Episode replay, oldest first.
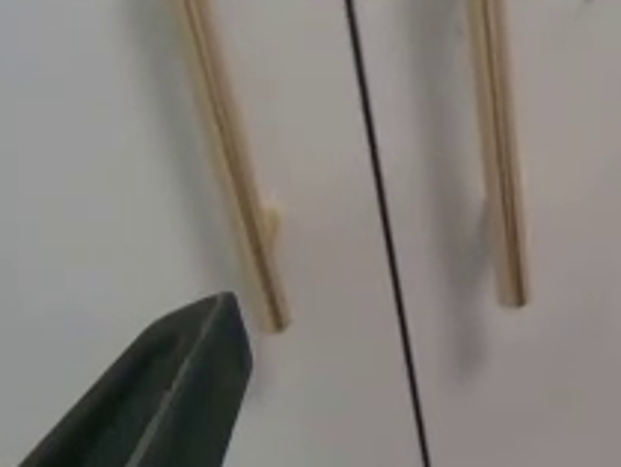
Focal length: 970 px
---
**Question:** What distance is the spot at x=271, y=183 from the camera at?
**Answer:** Approximately 32.3 cm.

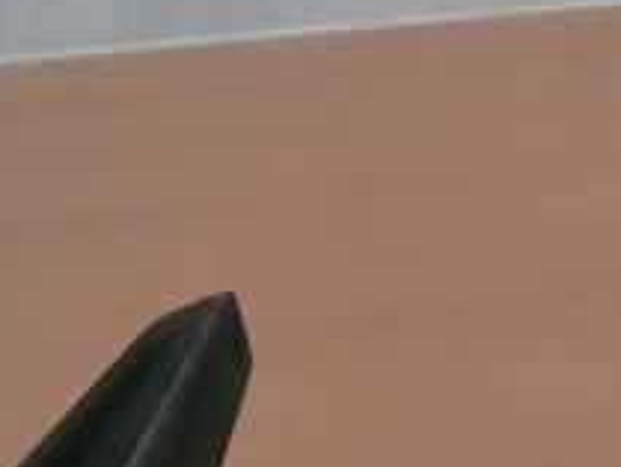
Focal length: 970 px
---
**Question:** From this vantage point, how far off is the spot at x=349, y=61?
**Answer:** 81.1 cm from the camera.

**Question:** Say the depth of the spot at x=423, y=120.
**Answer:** 67.6 cm or so.

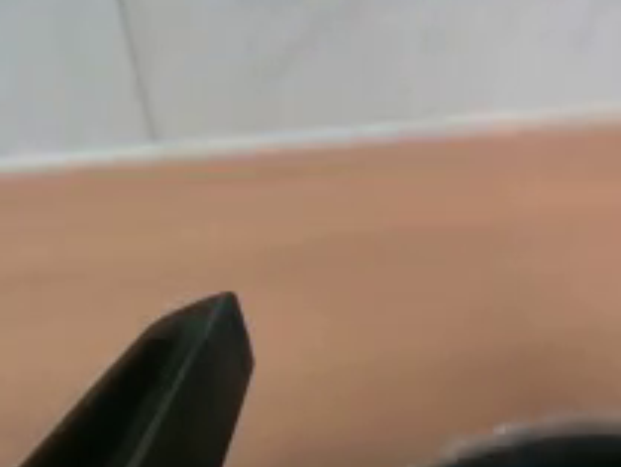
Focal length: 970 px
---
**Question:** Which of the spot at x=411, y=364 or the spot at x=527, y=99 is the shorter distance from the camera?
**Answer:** The spot at x=411, y=364.

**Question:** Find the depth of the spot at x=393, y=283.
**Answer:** 54.3 cm.

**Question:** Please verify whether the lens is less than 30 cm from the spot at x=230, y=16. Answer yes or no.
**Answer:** no

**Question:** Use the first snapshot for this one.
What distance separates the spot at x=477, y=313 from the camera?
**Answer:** Its depth is about 34.4 cm.

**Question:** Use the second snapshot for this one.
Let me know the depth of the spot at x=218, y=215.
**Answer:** Around 58.5 cm.

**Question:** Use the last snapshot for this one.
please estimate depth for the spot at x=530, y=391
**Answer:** I'd say 47.7 cm.

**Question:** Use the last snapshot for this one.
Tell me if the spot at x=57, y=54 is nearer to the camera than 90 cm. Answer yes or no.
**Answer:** yes

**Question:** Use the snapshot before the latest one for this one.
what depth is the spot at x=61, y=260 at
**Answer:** The camera is 56.4 cm from the spot at x=61, y=260.

